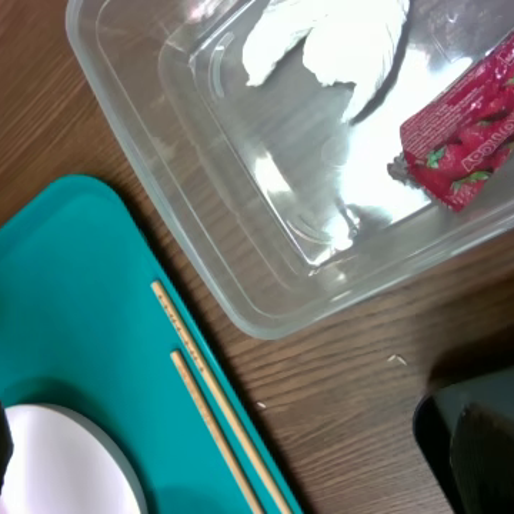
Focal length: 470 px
- the white tissue at pixel (351, 29) left-right relation to gripper: right
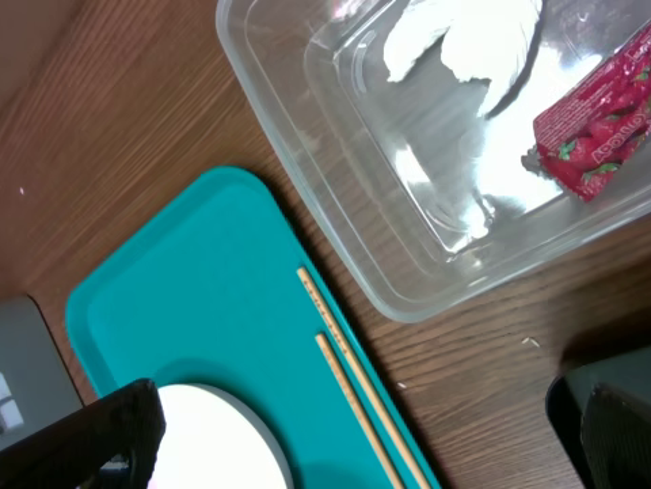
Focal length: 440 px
- the wooden stick at pixel (330, 321) left-right relation to gripper: left
